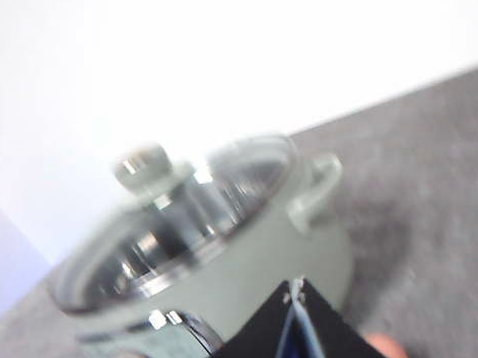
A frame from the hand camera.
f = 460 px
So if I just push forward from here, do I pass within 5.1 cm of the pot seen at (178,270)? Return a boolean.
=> False
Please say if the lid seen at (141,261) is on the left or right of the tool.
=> Left
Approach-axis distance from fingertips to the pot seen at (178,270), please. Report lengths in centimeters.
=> 14.9 cm
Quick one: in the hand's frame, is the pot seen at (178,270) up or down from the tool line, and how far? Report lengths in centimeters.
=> 7.7 cm down
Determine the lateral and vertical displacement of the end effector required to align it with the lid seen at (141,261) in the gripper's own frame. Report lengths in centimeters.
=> 16.0 cm to the left; 15.8 cm down
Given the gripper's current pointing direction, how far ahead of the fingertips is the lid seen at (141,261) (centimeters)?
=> 31.0 cm
